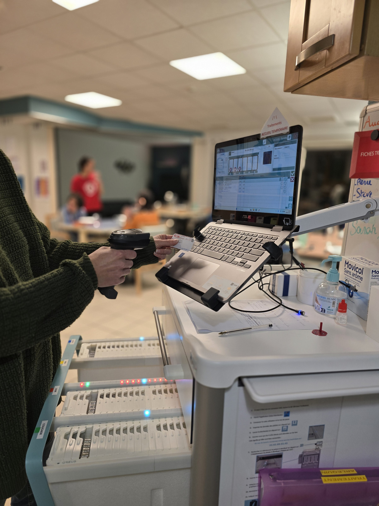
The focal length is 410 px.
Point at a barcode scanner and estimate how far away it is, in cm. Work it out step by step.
Pixel: (125, 244)
Edge pixels: (103, 294), (135, 228)
Apparent size = √((135 - 103)² + (294 - 228)²) = 73 px
Physical size ≈ 16.3 cm
Depth = focal length · physical size / apparent size = 410 · 16.3 / 73 = 91.5 cm
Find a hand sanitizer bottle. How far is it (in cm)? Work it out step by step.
Pixel: (330, 290)
Edge pixels: (326, 316), (336, 255)
Apparent size = √((336 - 326)² + (316 - 255)²) = 62 px
Physical size ≈ 14.6 cm
Depth = focal length · physical size / apparent size = 410 · 14.6 / 62 = 96.5 cm
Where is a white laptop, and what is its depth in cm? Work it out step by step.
Pixel: (241, 217)
Edge pixels: (195, 299), (291, 126)
Apparent size = √((291 - 195)² + (299 - 126)²) = 198 px
Physical size ≈ 46.9 cm
Depth = focal length · physical size / apparent size = 410 · 46.9 / 198 = 97.1 cm
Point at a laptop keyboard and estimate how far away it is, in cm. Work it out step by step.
Pixel: (232, 246)
Edge pixels: (194, 244), (275, 240)
Apparent size = √((275 - 194)² + (244 - 240)²) = 81 px
Physical size ≈ 19.3 cm
Depth = focal length · physical size / apparent size = 410 · 19.3 / 81 = 97.7 cm
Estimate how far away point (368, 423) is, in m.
0.824
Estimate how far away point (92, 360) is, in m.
1.139
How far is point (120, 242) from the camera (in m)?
0.900
